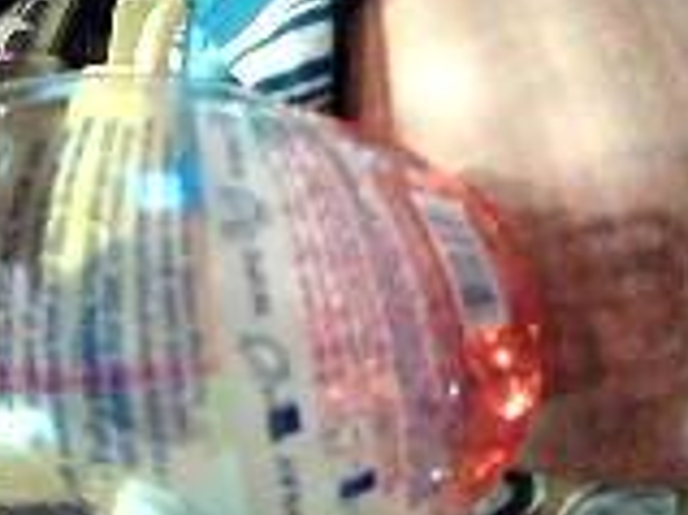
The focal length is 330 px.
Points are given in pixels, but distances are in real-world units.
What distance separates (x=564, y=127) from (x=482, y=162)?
0.028 metres

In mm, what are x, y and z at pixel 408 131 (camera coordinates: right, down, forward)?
(26, -48, 121)

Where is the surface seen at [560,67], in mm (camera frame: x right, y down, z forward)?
(65, -53, 76)

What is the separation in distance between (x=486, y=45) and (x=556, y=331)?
0.092 m

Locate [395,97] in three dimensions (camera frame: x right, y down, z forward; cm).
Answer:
(2.2, -6.4, 12.3)

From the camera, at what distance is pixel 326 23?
11.9 centimetres

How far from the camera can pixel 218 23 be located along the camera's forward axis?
0.134m

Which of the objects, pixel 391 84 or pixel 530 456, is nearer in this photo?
pixel 530 456

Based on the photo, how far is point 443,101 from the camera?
0.107 meters

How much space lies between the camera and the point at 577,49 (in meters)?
0.071

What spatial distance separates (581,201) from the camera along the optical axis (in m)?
0.077

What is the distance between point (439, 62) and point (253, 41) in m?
0.076

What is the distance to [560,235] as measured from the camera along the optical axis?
3.26 inches

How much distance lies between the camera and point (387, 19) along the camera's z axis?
12.2 centimetres

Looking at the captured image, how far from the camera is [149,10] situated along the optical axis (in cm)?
132.3

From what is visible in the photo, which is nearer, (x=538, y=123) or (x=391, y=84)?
(x=538, y=123)

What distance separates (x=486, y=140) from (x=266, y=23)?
0.336ft

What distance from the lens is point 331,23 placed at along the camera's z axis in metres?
0.120

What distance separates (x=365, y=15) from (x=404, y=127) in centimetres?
6.6
